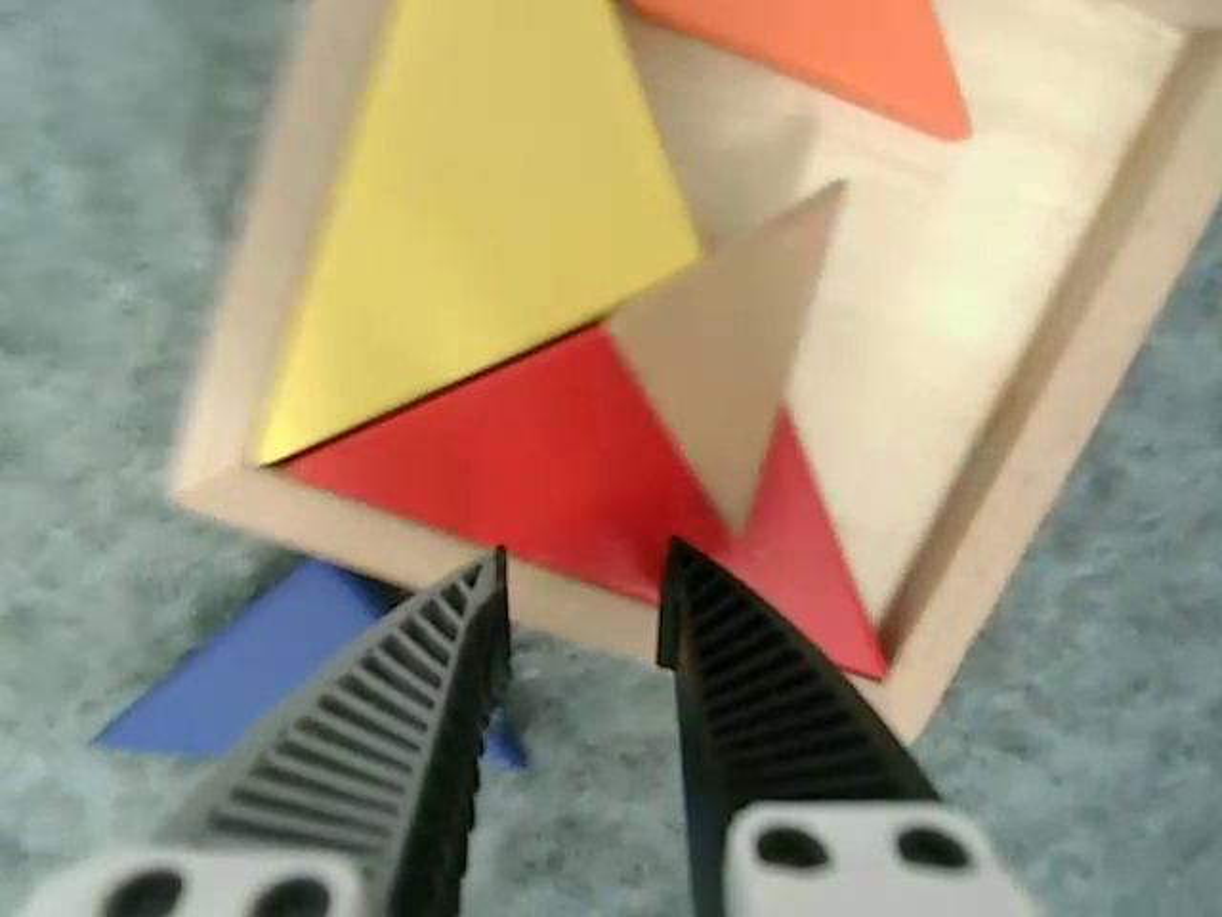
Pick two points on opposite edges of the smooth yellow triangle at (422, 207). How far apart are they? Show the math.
Real size: about 3.6 cm
Edges: (367, 84), (492, 365)
Size in pixels = sqrt((492 - 367)^2 + (365 - 84)^2) = 308 px
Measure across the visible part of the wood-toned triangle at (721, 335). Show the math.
Real size: about 2.2 cm
Edges: (625, 307), (794, 357)
Size in pixels = sqrt((794 - 625)^2 + (357 - 307)^2) = 176 px
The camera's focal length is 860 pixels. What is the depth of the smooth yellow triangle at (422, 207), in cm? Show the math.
Distance from the camera = focal length * real size / size in pixels = 860 * 3.6 / 308 = 10.1 cm
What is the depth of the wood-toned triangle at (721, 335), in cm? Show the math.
Distance from the camera = focal length * real size / size in pixels = 860 * 2.2 / 176 = 10.8 cm
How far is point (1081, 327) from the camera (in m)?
0.11
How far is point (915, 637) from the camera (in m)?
0.13
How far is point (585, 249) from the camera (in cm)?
10.8
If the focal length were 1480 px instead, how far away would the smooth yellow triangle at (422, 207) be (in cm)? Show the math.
Distance from the camera = focal length * real size / size in pixels = 1480 * 3.6 / 308 = 17.3 cm
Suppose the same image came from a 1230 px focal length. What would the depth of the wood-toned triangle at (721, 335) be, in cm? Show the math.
Distance from the camera = focal length * real size / size in pixels = 1230 * 2.2 / 176 = 15.4 cm
